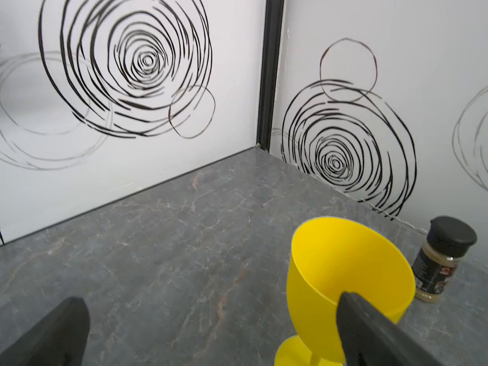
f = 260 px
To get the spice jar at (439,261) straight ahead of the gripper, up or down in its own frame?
Down.
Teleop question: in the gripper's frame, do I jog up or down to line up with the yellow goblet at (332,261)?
Down.
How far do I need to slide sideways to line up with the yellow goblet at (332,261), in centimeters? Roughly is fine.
Right: 11cm.
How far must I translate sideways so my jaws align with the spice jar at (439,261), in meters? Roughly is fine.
Right: 0.27m.
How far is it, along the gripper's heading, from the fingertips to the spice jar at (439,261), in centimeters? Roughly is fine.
Around 17cm.
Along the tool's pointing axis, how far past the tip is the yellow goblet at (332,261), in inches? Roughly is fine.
Around 4in.
